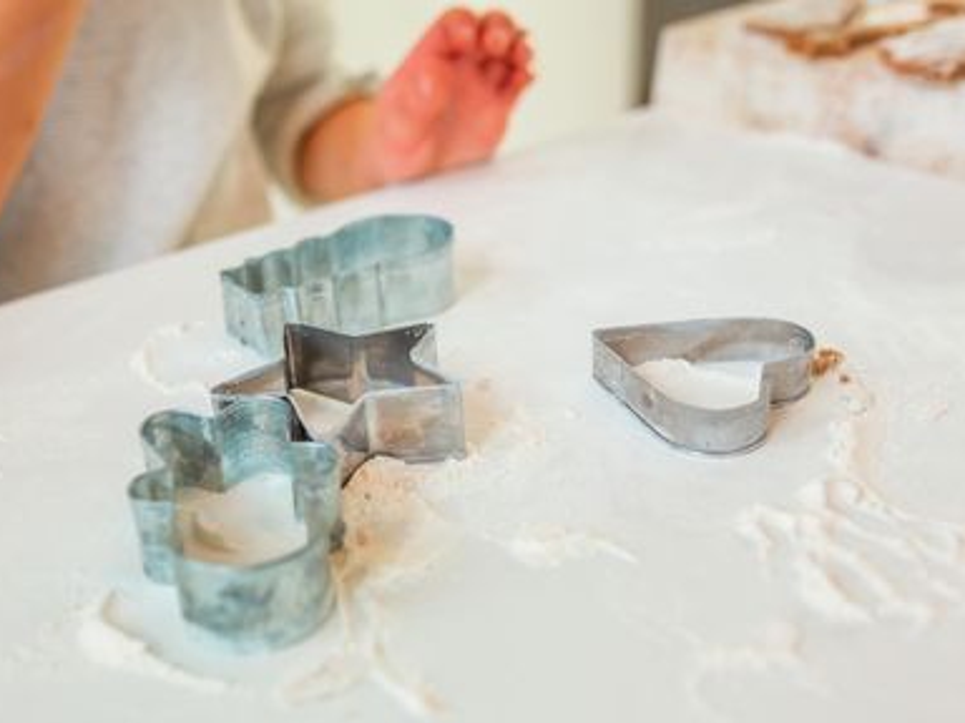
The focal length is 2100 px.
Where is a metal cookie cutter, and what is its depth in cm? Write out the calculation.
Position in the image: (363, 392)
Endpoints: (217, 387), (461, 415)
Apparent size = √((461 − 217)² + (415 − 387)²) = 246 px
Actual size ≈ 6.2 cm
Depth = focal length × actual size / apparent size = 2100 × 6.2 / 246 = 52.9 cm
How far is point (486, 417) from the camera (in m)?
0.52
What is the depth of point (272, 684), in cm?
43.2
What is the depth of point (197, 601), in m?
0.44
